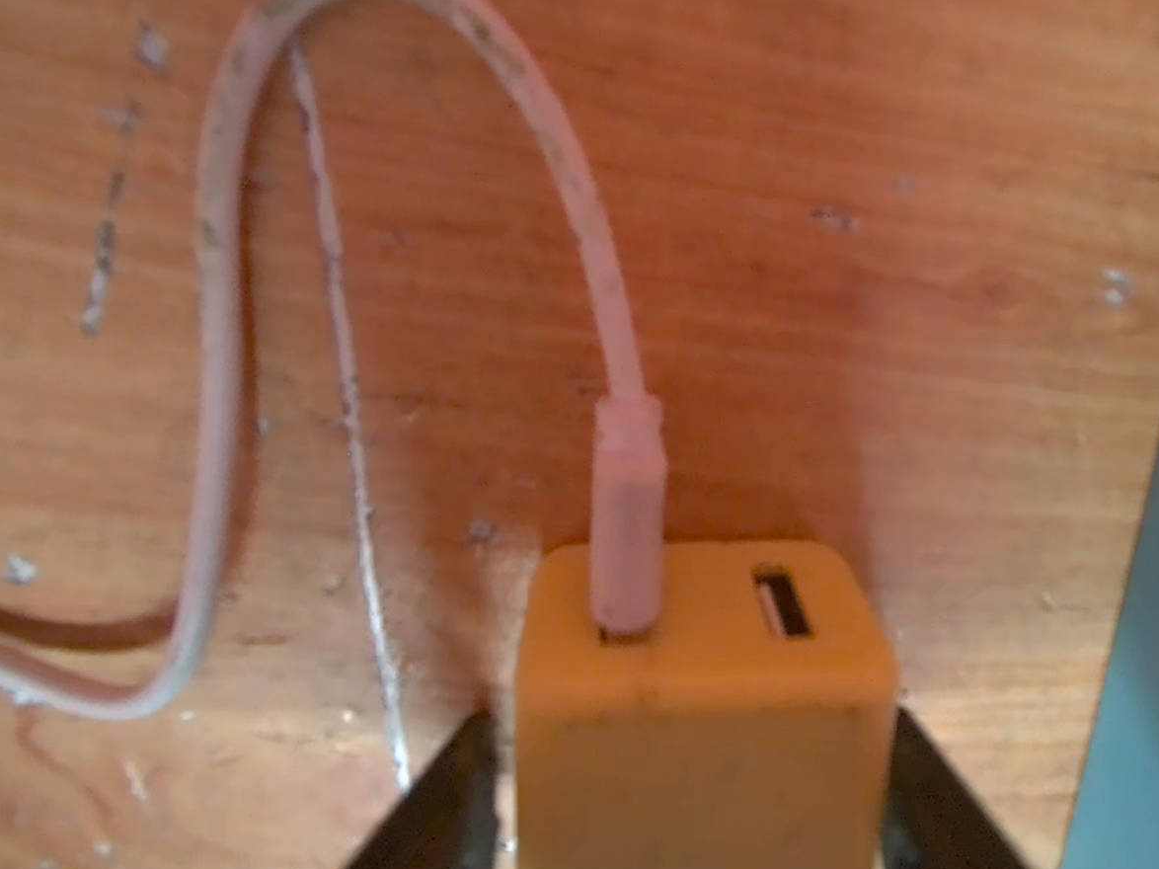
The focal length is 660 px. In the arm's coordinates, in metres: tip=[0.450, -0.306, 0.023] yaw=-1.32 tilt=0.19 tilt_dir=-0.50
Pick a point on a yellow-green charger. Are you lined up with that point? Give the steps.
Yellow-green charger: at (699, 810)
Spot straight below the gripper: (673, 741)
Gap right in the image ≈ -0.001 m
Gap up in the image ≈ 0.016 m, ignoring height (the point only appears below the landing spot because of the viewpoint)
Image right, in the arm's axes = (cos(yaw), sin(yaw)) = (cos(-1.32), sin(-1.32)) = (0.248, -0.969)
Image up, in the arm's axes = (-sin(yaw), cos(yaw)) = (0.969, 0.248)
Move = gap right × image right + gap up × image up = -0.001 × (0.248, -0.969) + 0.016 × (0.969, 0.248) = (0.015, 0.005) m
Goal = tip + move = (0.450, -0.306) + (0.015, 0.005) = (0.465, -0.301) m
Length of the move = √(0.015² + 0.005²) = 0.016 m
Lined up (within 0.02 m)? 0.016 < 0.02, so yes
